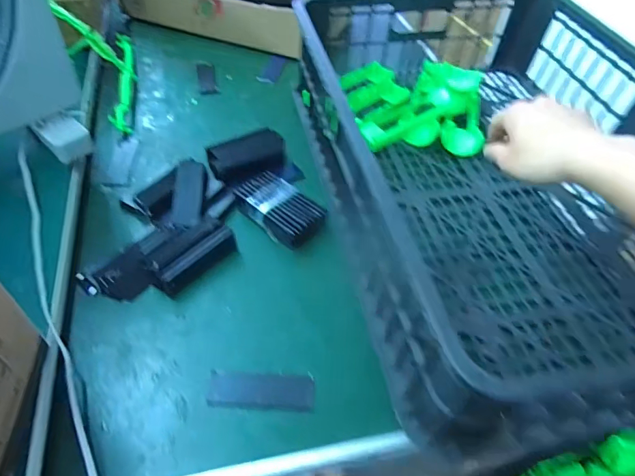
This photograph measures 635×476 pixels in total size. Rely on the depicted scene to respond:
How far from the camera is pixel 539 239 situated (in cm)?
53.4

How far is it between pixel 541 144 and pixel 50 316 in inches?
18.38

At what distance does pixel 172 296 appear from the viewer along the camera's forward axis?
1.476 ft

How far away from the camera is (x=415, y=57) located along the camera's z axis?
0.750 meters

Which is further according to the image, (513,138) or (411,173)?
(411,173)

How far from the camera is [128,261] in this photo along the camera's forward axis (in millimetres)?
444

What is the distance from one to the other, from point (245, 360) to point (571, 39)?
655mm

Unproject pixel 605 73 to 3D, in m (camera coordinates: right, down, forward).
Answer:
(0.387, -0.221, 0.616)

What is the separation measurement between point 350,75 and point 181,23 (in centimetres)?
37.1

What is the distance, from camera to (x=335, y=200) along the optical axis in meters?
0.542

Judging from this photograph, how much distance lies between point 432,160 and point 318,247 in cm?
22.4

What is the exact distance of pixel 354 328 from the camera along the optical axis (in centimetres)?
43.3

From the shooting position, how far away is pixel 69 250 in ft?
1.478

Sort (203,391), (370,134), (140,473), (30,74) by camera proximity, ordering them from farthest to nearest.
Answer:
(370,134) → (30,74) → (203,391) → (140,473)

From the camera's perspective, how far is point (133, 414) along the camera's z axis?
0.368 m

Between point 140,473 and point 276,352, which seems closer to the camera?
point 140,473

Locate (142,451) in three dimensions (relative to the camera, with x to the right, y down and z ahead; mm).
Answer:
(-143, 175, 351)

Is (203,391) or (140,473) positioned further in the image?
(203,391)

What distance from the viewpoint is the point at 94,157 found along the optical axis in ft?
1.942

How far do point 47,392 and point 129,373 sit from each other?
0.066 metres

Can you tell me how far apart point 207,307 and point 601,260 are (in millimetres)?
445

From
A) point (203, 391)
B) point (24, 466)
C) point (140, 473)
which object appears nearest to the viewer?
point (24, 466)

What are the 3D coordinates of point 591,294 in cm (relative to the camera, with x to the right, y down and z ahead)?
(28.8, 6.0, 48.1)
